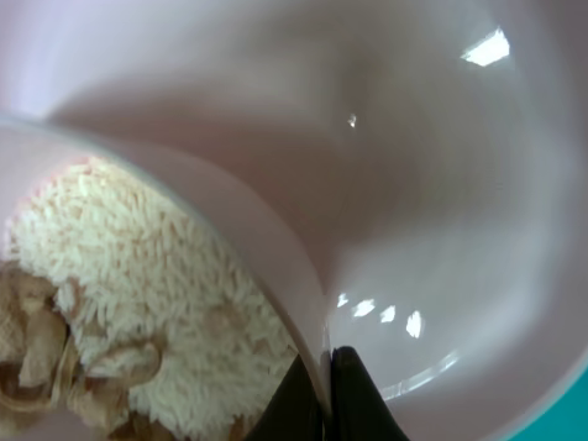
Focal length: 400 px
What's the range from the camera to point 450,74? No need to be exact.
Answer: 9 centimetres.
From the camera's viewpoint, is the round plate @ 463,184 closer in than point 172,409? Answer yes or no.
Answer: Yes.
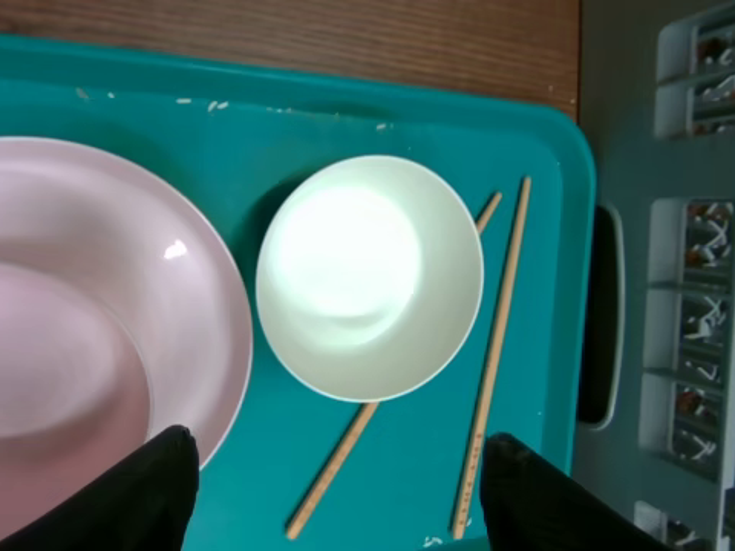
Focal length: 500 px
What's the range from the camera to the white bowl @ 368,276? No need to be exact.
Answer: 29 centimetres.
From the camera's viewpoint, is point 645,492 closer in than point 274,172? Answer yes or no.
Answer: No.
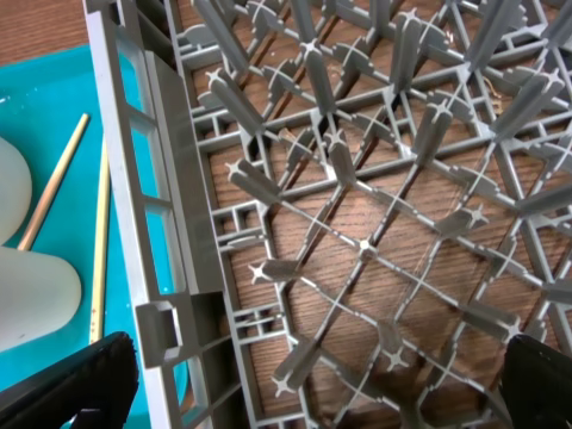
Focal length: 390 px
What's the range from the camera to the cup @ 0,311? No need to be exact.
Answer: 23 centimetres.
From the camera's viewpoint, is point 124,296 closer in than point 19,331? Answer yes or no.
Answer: No.
